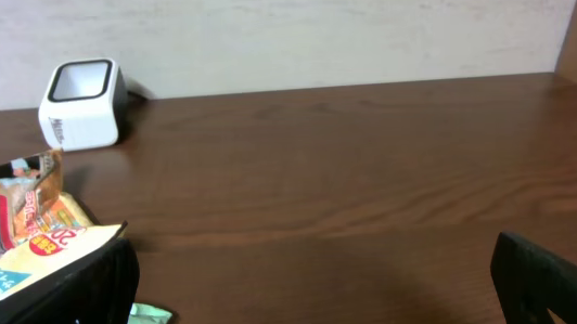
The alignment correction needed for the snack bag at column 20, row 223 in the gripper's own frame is 27 centimeters to the left and 13 centimeters down.
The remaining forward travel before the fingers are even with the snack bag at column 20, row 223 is 19 centimeters.
